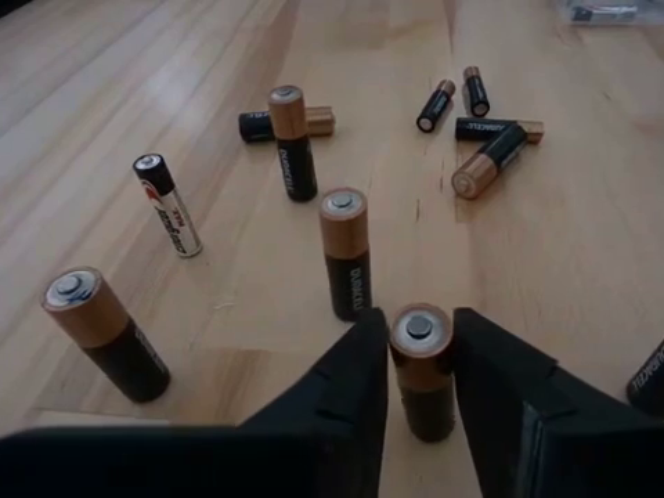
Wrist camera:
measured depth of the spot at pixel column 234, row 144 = 0.240 metres.
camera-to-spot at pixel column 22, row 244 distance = 0.200 metres.
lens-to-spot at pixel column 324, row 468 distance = 0.043 metres.
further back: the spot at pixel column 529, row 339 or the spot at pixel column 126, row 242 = The spot at pixel column 126, row 242.
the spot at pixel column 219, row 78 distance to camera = 0.298 metres.
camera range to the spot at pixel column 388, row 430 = 0.128 metres.
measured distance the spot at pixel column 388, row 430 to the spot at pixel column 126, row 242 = 0.134 metres.
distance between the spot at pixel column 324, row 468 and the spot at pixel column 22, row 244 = 0.205 metres.
